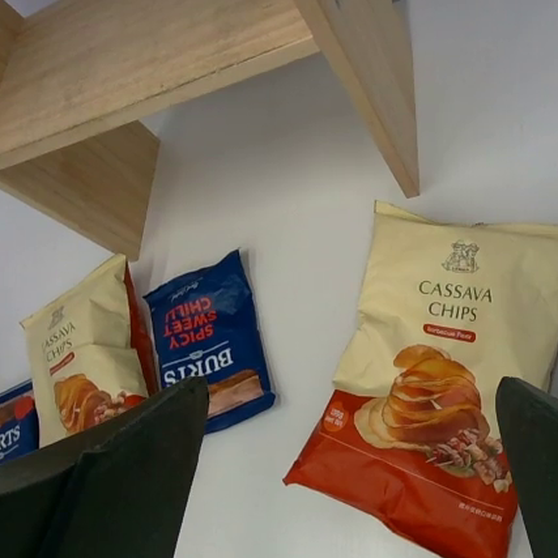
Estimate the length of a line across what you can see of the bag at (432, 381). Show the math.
Real size: about 25.6 cm
Edges: (394, 531), (473, 227)
Size in pixels = sqrt((473 - 394)^2 + (531 - 227)^2) = 314 px
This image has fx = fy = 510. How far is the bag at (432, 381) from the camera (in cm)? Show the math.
Depth = focal length * real size / size in pixels = 510 * 25.6 / 314 = 41.6 cm
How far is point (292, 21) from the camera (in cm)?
37.1
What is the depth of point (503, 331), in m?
0.402
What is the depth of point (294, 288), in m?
0.557
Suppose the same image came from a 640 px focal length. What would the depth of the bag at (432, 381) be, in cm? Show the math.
Depth = focal length * real size / size in pixels = 640 * 25.6 / 314 = 52.2 cm
